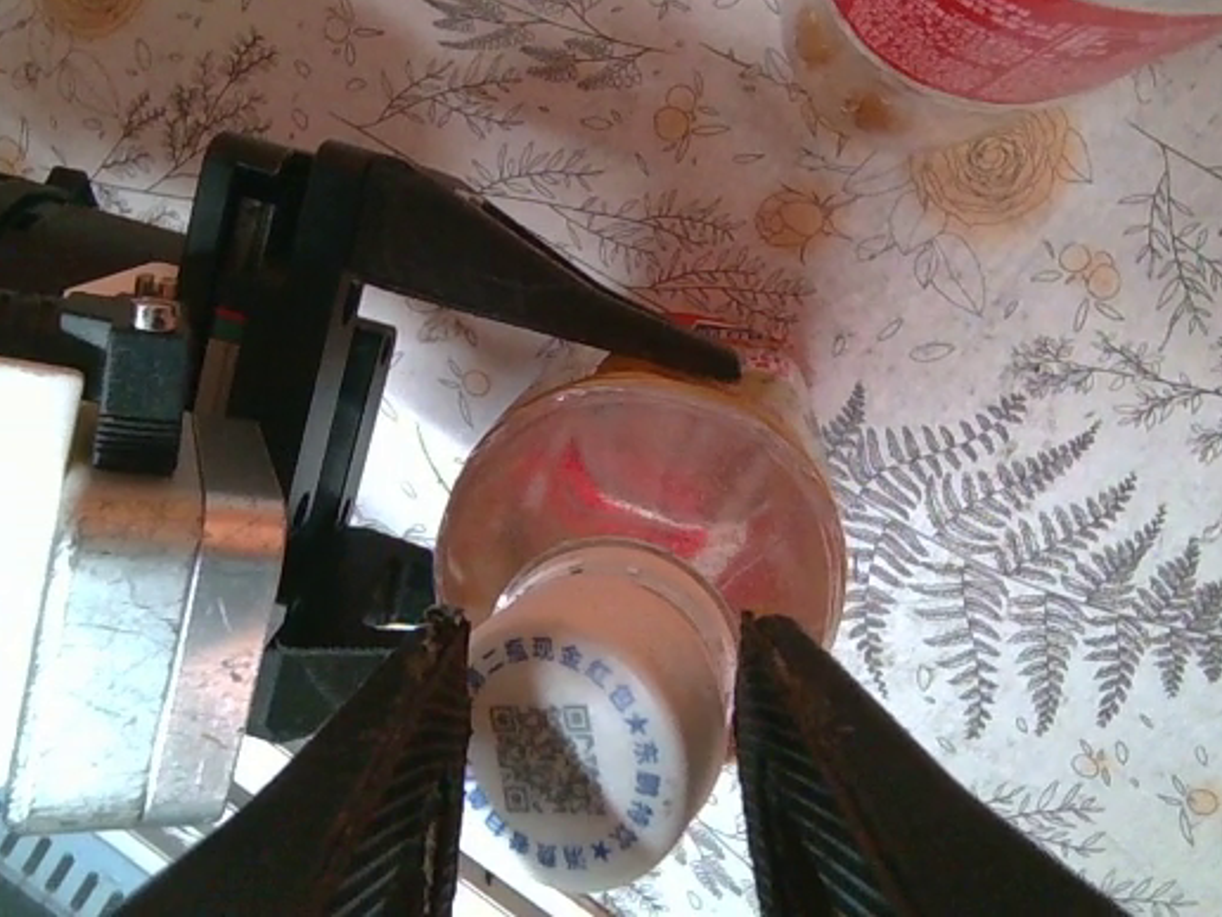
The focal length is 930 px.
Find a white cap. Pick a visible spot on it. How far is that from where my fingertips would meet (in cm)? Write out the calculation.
Where the fingertips would meet: at (607, 666), depth ~ 9.6 cm
White cap: at (581, 745), depth ~ 9.4 cm
Forward = object depth - fingertip depth = 9.4 - 9.6 = -0.2 cm
Right of the fingertips ~ -0.3 cm
Down from the fingertips ~ 0.8 cm
Straight-line distance = sqrt(forward**2 + right**2 + down**2) = sqrt((-0.2)**2 + (-0.3)**2 + 0.8**2) = 0.9 cm
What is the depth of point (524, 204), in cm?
27.7
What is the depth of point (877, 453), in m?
0.270
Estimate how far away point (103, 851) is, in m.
0.323
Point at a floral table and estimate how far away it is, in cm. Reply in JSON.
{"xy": [1156, 560], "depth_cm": 26.2}
